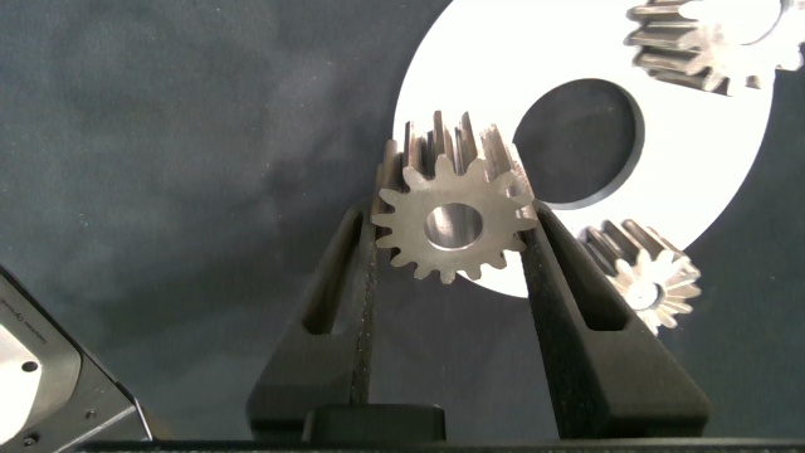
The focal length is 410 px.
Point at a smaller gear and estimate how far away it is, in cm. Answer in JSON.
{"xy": [652, 274], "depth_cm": 14.4}
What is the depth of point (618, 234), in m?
0.154
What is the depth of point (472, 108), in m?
0.147
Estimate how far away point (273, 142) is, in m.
0.159
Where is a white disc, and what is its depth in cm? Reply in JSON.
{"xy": [507, 49], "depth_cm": 13.8}
